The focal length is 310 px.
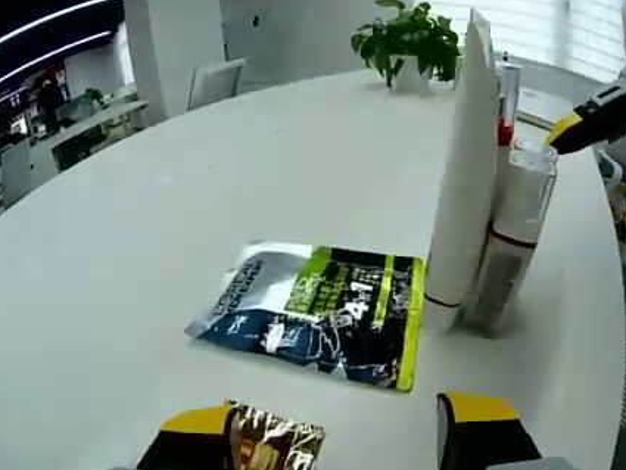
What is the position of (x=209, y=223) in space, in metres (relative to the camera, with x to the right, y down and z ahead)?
(-0.114, -0.014, 0.333)

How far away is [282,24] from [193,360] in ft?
10.995

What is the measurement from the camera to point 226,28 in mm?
3053

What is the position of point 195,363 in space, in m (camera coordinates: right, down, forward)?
(-0.081, 0.085, 0.188)

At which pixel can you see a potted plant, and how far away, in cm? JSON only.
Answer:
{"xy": [407, 43], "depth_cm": 78.1}

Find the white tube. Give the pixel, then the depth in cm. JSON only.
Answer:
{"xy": [463, 176], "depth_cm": 12.1}

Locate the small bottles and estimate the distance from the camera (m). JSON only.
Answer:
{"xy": [510, 235], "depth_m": 0.136}

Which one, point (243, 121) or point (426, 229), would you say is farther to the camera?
point (243, 121)

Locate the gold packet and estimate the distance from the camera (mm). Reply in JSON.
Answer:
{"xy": [274, 456], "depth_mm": 133}

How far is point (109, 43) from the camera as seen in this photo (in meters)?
4.100

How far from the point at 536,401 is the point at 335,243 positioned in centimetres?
21.0

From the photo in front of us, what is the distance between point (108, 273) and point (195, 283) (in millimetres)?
118

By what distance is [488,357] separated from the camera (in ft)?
0.549

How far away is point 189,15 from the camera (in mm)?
2099

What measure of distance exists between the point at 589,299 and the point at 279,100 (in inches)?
35.99

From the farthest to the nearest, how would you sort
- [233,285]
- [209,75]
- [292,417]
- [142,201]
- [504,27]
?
[504,27], [209,75], [142,201], [233,285], [292,417]

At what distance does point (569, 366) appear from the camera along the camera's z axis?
145 millimetres

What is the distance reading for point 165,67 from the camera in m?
2.174

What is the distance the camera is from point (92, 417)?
5.82 inches

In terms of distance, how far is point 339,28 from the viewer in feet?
7.815

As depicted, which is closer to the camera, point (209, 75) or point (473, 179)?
point (473, 179)
